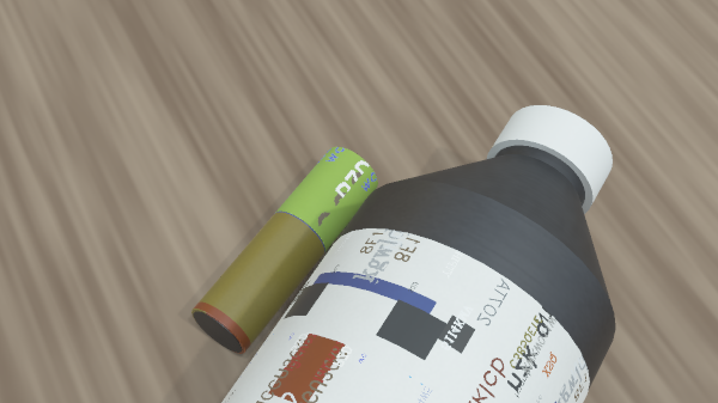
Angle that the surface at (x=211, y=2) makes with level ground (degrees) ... 0
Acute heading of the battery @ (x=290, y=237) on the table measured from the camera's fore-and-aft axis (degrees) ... 32
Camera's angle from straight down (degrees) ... 32
